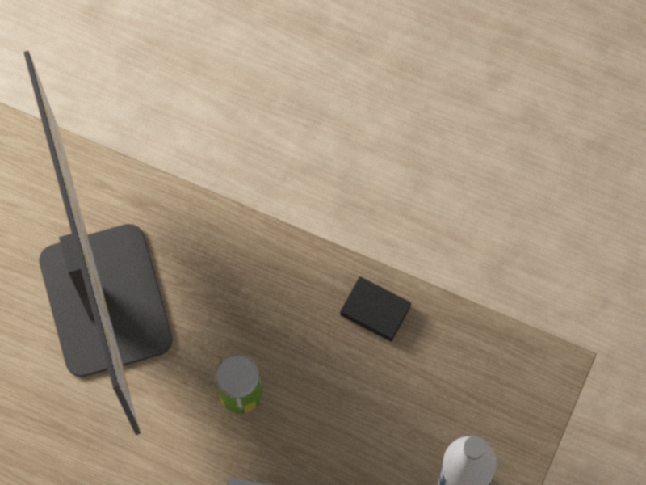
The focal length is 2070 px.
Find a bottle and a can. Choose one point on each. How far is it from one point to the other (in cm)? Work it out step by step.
Bottle: at (468, 462), depth ~ 289.6 cm
Can: at (238, 383), depth ~ 307.1 cm
Difference across the image ~ 34.3 cm
Depth difference = 307.1 - 289.6 = 17.5 cm
Straight-line distance = sqrt(difference across the image**2 + depth difference**2) = sqrt(34.3**2 + 17.5**2) = 38.5 cm
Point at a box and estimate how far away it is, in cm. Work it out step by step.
Pixel: (375, 309)
Opposite edges: (349, 295), (401, 322)
Size in pixels = sqrt((401 - 349)**2 + (322 - 295)**2) = 59 px
Physical size ~ 9.1 cm
Depth = focal length * physical size / size in pixels = 2070 * 9.1 / 59 = 319.3 cm
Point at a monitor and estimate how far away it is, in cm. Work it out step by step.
Pixel: (117, 280)
Opposite edges: (40, 253), (138, 227)
Size in pixels = sqrt((138 - 40)**2 + (253 - 227)**2) = 101 px
Physical size ~ 15.9 cm
Depth = focal length * physical size / size in pixels = 2070 * 15.9 / 101 = 325.9 cm
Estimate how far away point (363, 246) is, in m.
3.92
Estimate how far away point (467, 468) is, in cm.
292.0
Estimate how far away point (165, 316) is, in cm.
321.9
